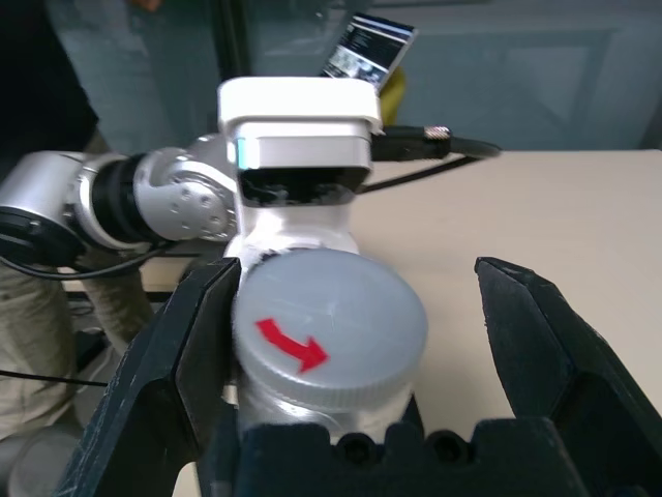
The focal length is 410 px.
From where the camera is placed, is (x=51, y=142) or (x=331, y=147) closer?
(x=331, y=147)

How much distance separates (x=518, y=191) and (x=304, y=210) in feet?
1.44

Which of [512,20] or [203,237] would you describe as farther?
[512,20]

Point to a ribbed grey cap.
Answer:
[332, 332]

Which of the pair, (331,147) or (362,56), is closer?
(331,147)

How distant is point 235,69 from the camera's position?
91.7cm

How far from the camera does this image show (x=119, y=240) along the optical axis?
0.820ft

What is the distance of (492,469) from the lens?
5.5 cm

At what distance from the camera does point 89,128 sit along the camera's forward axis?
1.937ft

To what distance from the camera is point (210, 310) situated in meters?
0.10

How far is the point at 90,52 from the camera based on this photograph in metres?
0.95

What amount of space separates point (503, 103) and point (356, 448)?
1.05 meters

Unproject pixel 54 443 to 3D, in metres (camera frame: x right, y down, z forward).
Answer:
(-0.243, 0.177, 0.365)

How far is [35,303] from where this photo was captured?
1.840 feet

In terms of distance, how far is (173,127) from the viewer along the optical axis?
104.1 centimetres

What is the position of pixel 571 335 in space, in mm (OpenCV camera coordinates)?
(50, 18, 81)

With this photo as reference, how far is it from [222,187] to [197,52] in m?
0.86
